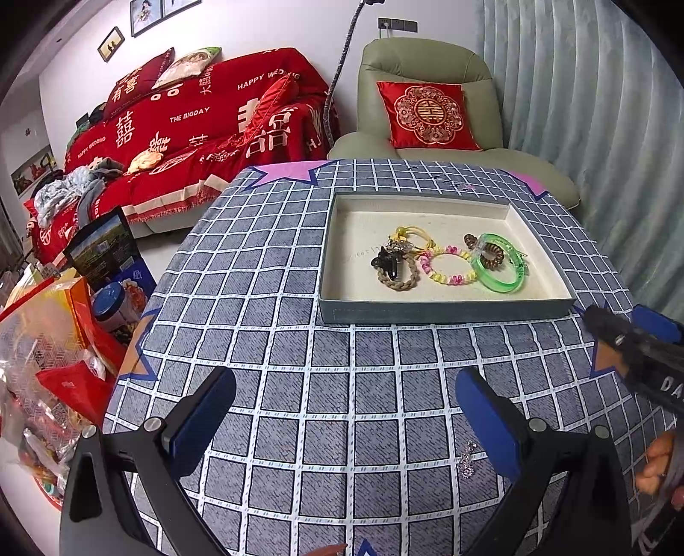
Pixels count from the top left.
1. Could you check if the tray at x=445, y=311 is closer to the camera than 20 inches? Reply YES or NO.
YES
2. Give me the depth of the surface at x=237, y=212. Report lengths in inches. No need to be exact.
The surface at x=237, y=212 is at a depth of 17 inches.
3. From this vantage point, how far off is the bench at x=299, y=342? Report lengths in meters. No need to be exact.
The bench at x=299, y=342 has a depth from the camera of 0.24 meters.
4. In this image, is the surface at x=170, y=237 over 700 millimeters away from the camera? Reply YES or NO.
YES
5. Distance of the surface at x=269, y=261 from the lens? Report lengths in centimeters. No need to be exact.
The surface at x=269, y=261 lies at roughly 32 centimeters from the camera.
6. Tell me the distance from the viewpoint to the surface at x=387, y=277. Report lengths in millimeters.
The distance from the camera to the surface at x=387, y=277 is 281 millimeters.
